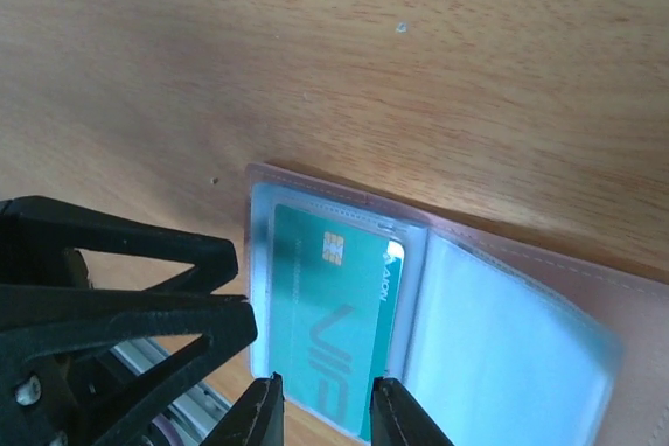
Moving forward 1 cm, would the gripper's fingertips stop short of the card holder near 517,391? Answer in JSON.
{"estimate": true}
Is the gripper located right or left of the card holder near 517,391 in the camera view? Answer in JSON.
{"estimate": "left"}
In the frame, is the card holder near 517,391 to the right or to the left of the teal card? Answer in JSON.
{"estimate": "right"}
Looking at this image, if the gripper moves 5 cm forward, will the fingertips travel beyond the teal card? Answer in JSON.
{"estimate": false}
In screen terms, is the card holder near 517,391 up or down from the teal card? Answer in JSON.
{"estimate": "down"}
